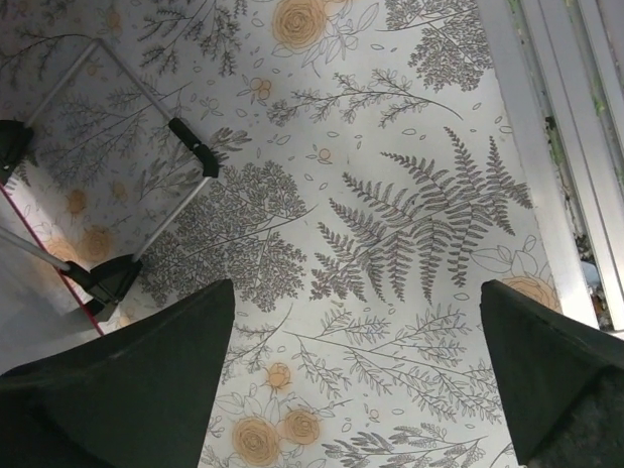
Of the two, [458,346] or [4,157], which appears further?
[4,157]

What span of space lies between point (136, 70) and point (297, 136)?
145mm

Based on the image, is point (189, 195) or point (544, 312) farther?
point (189, 195)

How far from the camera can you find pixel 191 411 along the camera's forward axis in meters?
0.12

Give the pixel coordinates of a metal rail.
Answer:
(592,191)

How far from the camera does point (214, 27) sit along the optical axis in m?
0.32

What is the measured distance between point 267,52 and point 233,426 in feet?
0.90

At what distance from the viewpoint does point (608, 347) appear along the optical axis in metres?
0.08

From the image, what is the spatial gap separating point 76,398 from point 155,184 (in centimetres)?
29.7

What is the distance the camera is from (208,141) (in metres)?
0.33

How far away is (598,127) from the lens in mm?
265

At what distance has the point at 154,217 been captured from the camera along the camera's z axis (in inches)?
13.83

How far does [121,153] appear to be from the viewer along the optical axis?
0.36 meters

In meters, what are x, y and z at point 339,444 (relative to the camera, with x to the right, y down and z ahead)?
(0.020, 0.148, 0.304)

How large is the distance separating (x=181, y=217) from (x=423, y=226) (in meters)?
0.18

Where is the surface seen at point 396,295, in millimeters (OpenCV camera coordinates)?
(56, 40, 283)

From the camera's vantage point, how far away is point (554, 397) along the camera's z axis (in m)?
0.09

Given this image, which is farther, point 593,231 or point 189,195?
point 189,195
